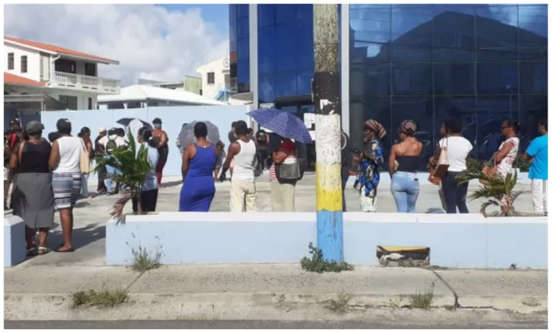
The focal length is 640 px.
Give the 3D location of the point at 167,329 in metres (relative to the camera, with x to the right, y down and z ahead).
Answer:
(-0.91, 1.38, 5.39)

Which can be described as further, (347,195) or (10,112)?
(10,112)

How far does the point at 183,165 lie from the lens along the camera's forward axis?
7.86 m

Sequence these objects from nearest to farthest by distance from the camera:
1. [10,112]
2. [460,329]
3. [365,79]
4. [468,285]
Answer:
1. [460,329]
2. [468,285]
3. [365,79]
4. [10,112]

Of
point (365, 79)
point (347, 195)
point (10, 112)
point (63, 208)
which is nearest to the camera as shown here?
point (63, 208)

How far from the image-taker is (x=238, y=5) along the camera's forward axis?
81.1 ft

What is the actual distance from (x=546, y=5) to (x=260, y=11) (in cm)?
907

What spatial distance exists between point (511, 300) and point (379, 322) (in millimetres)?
1292

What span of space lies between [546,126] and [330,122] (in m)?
3.16

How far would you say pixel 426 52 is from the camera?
62.4ft

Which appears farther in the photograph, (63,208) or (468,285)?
(63,208)

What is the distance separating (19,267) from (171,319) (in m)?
2.43

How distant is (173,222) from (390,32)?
13.6 m

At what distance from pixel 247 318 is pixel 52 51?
4265 centimetres

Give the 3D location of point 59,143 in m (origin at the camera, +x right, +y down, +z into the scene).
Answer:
(-2.61, -0.28, 7.73)

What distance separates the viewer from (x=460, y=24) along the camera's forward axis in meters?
18.9

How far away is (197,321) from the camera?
5.66 meters

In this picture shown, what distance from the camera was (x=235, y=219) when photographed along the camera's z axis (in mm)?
7238

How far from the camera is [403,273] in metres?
6.79

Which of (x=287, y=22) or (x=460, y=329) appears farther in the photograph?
(x=287, y=22)

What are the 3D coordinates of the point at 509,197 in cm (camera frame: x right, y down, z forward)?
(265, 35, 725)

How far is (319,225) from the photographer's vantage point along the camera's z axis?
7016mm

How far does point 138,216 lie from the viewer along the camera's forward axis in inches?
287
